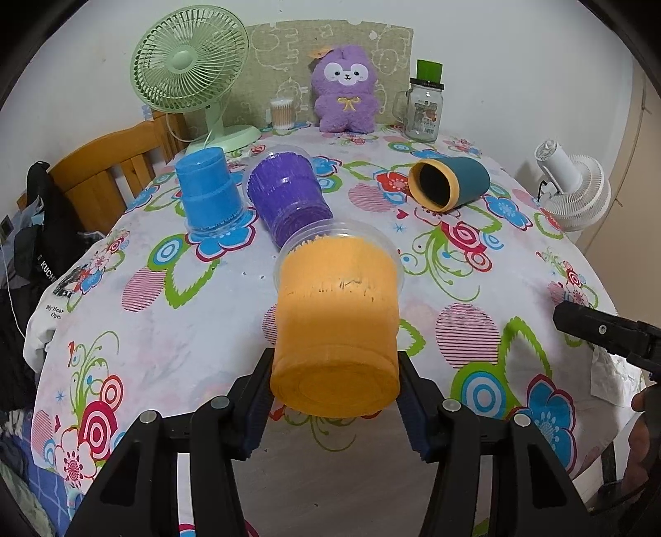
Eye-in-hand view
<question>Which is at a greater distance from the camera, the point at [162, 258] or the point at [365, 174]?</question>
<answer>Farther: the point at [365, 174]</answer>
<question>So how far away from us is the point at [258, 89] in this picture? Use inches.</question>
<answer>Somewhere near 17.4 in.</answer>
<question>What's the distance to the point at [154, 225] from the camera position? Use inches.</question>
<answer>10.4 in from the camera.</answer>
